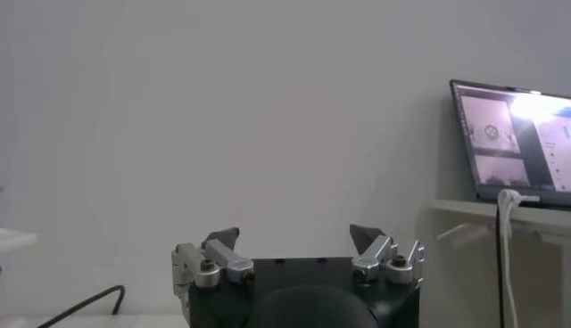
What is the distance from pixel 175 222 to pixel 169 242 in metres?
0.04

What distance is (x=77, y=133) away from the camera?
49.8cm

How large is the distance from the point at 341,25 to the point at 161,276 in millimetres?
597

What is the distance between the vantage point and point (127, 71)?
1.692 ft

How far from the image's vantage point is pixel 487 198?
0.56 m

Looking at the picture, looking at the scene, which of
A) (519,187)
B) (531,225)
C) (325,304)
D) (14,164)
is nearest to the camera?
(325,304)

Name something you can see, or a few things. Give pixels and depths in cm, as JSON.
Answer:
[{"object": "laptop", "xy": [512, 147], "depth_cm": 61.4}]

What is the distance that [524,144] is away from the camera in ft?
2.04

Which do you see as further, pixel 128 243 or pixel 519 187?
pixel 519 187

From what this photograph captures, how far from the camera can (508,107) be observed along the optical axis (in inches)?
25.17

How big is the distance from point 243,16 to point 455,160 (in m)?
0.54

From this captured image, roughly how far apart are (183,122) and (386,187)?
0.42 m

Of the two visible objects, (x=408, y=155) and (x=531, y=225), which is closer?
(x=531, y=225)

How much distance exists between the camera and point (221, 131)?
0.55 meters

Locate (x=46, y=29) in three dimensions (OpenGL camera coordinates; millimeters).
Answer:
(-403, 233, -487)

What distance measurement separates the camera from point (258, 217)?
1.822 ft

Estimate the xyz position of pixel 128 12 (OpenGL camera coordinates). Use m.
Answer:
(-0.284, 0.278, -0.518)

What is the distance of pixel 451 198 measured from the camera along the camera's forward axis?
0.63 m
